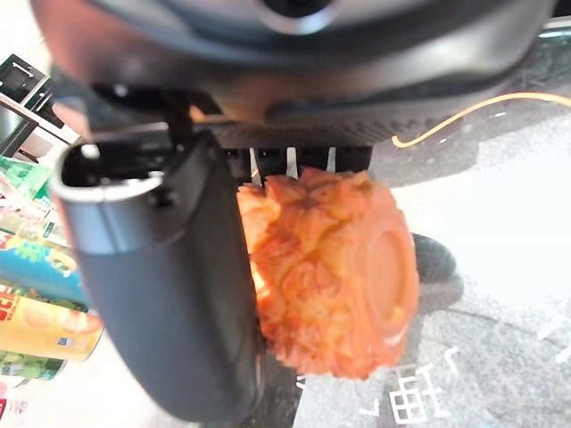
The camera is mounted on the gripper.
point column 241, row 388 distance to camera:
77 millimetres.
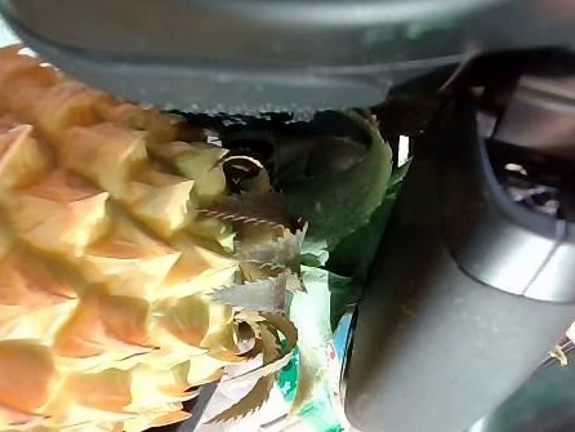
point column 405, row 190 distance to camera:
67 millimetres.
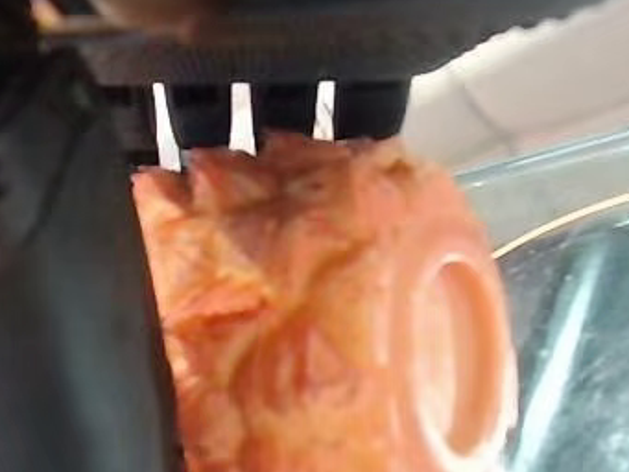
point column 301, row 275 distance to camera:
88 millimetres.
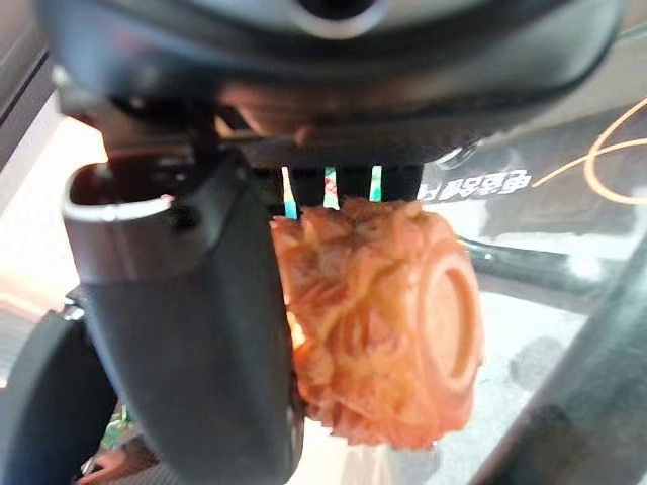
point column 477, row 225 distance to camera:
340 millimetres.
